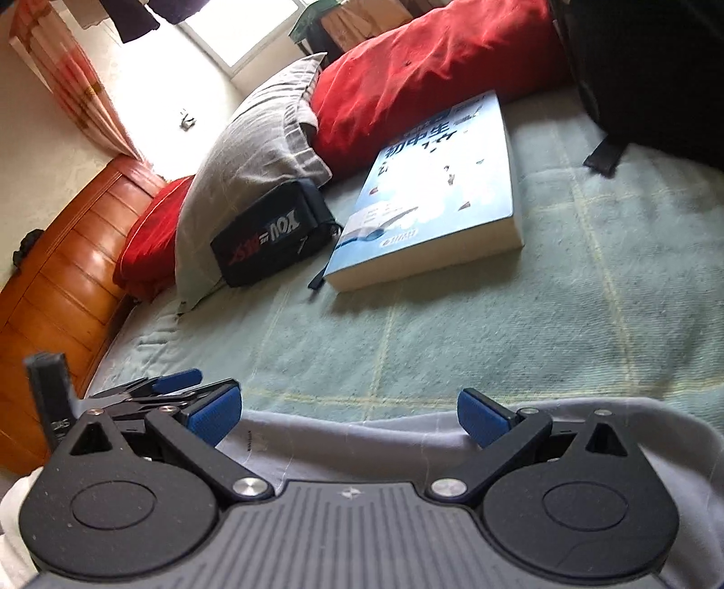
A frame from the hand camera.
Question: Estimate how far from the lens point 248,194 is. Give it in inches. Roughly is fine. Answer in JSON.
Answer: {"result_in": 18}

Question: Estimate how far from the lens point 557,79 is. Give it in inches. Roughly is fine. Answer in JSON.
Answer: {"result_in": 11}

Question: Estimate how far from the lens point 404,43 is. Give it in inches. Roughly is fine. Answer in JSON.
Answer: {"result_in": 19}

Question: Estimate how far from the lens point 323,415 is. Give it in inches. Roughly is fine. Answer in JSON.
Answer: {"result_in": 9}

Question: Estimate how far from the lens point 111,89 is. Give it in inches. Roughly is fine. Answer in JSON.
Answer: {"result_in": 49}

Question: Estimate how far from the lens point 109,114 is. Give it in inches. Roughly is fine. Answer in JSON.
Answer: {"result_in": 44}

